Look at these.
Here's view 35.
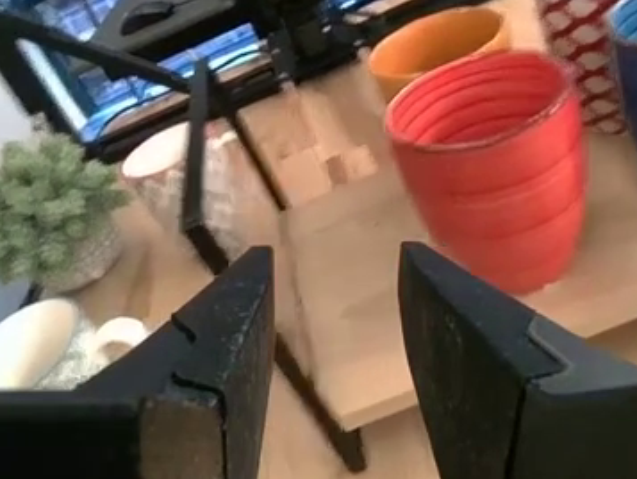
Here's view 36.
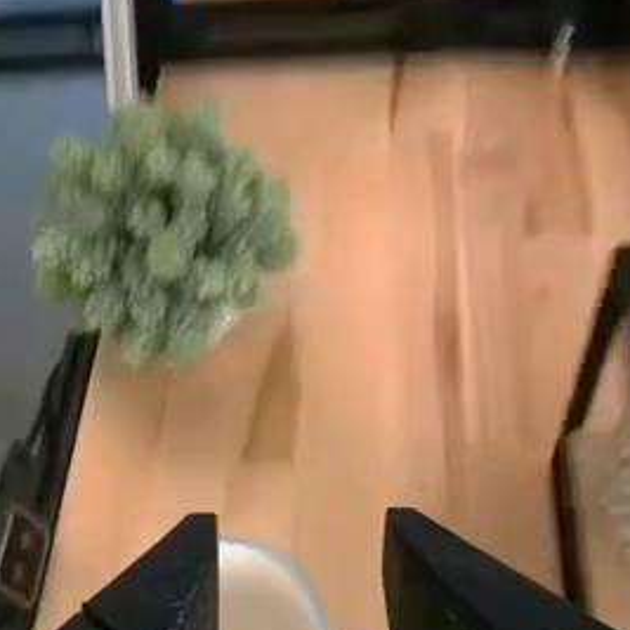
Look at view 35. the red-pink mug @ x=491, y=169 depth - 24.5 centimeters
